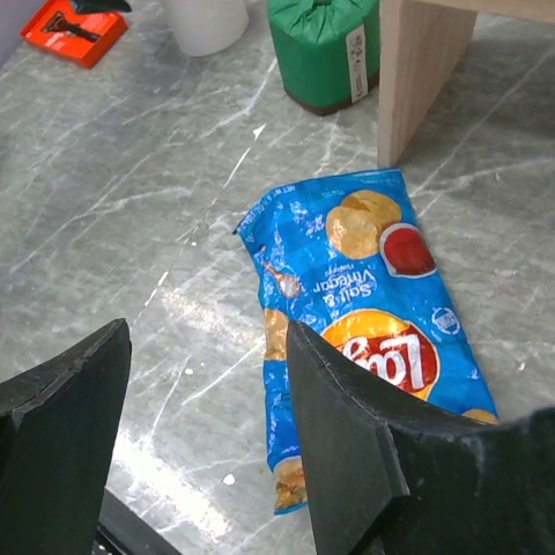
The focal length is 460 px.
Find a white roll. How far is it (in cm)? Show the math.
Position in the image: (205, 26)
Edges: (171, 28), (245, 28)
Span in pixels = 245 − 171 = 74 px
Physical span ≈ 10.0 cm
Depth = focal length × physical span ÷ span in pixels = 460 × 10.0 ÷ 74 = 62.2 cm
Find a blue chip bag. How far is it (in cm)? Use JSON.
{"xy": [335, 245], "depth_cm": 41.6}
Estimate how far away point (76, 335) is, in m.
0.51
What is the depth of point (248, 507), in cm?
38.7
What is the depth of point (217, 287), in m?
0.48
